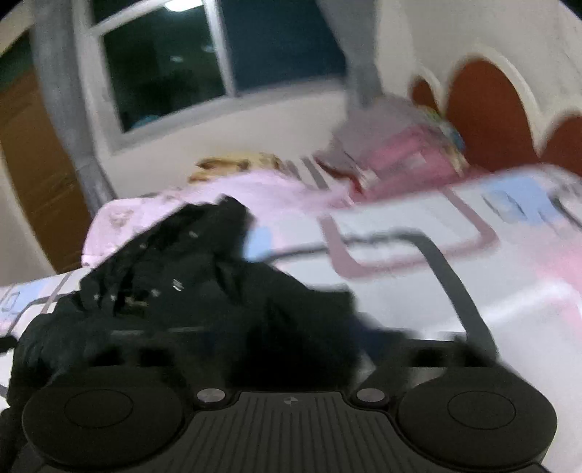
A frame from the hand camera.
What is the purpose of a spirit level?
A spirit level is used to check whether a surface is horizontal or vertical.
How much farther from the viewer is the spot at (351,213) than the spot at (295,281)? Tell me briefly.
The spot at (351,213) is 13.9 centimeters farther back.
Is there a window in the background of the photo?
Yes, there is a window in the background.
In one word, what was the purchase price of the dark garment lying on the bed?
Unknown
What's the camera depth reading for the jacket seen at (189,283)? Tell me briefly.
Looks like 30.3 centimeters.
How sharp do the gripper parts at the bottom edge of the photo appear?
The gripper parts at the bottom edge appear blurred and out of focus.
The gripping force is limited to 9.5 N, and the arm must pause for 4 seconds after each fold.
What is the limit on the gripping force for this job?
The limit is 9.5 N.
